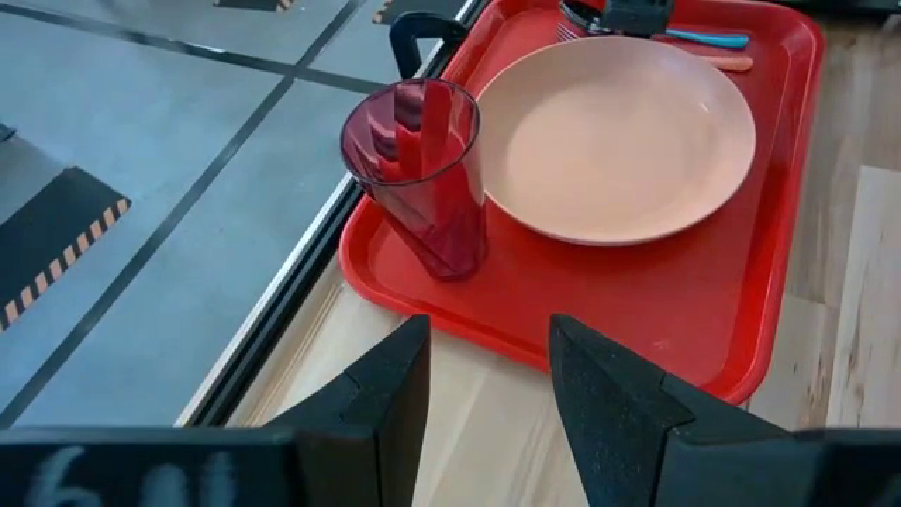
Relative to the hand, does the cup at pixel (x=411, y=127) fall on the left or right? Left, no doubt.
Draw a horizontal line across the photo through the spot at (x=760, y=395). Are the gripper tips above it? Yes.
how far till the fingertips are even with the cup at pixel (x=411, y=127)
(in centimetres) Around 24.1 centimetres forward.
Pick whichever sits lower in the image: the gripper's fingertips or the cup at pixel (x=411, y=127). The gripper's fingertips are lower in the image.
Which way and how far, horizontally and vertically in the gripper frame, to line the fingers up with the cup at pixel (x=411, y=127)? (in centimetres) Move the gripper 4.1 centimetres left and 3.2 centimetres up.
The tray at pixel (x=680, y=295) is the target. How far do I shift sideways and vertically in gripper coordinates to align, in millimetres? You'd move 170 millimetres right and 96 millimetres down.
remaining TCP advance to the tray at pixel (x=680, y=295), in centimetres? 23.4 centimetres ahead.
